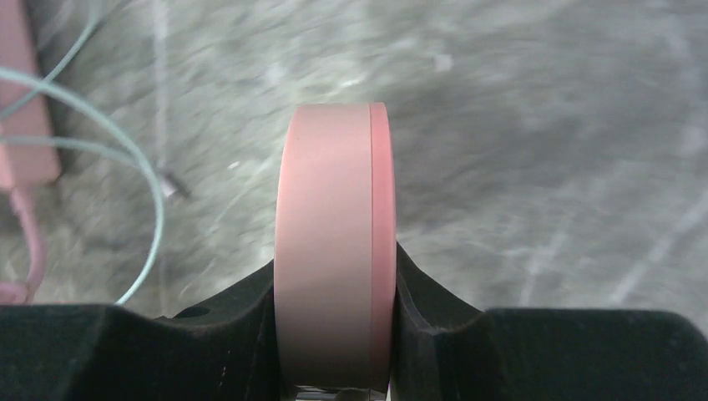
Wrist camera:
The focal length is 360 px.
Which lies at the greater depth: pixel x=537, y=28 or pixel x=442, y=291?
1) pixel x=442, y=291
2) pixel x=537, y=28
2) pixel x=537, y=28
Which lies at a shorter distance from the camera: pixel x=553, y=80 or pixel x=208, y=123?
1) pixel x=208, y=123
2) pixel x=553, y=80
2) pixel x=553, y=80
Let me check the distance from pixel x=321, y=382 to pixel x=537, y=28.
1) 17 cm
2) 9 cm
1) 17 cm
Estimate the real-world distance between pixel x=442, y=291 and pixel x=553, y=80.
1) 13 cm
2) 8 cm
1) 13 cm
